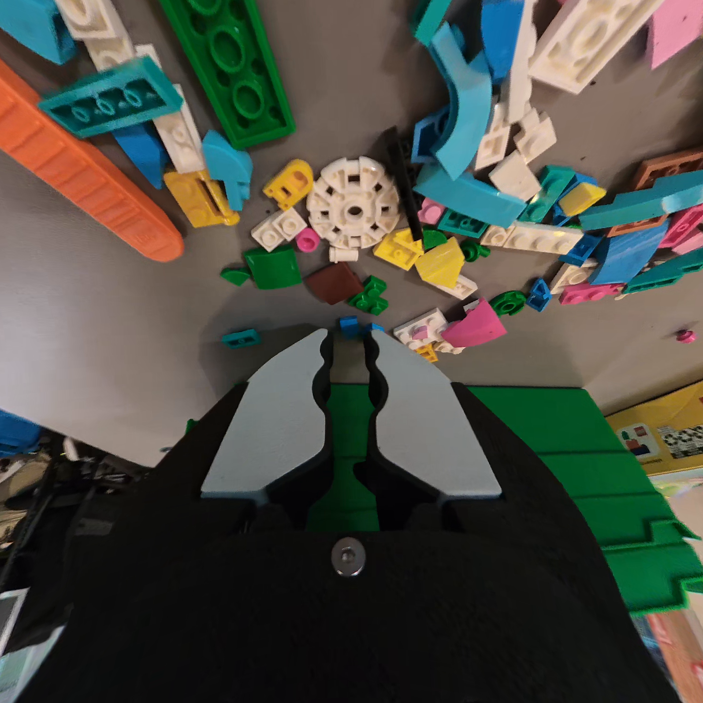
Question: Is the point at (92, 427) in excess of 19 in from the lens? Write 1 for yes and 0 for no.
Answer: 0

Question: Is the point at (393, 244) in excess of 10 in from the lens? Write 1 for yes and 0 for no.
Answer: 0

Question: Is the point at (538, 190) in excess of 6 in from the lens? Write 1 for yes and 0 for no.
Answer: 0

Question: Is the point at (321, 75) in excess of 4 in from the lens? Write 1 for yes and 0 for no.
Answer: 0

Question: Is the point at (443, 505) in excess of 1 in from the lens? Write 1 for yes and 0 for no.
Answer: 1

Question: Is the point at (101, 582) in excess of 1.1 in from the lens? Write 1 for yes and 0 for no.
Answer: 1

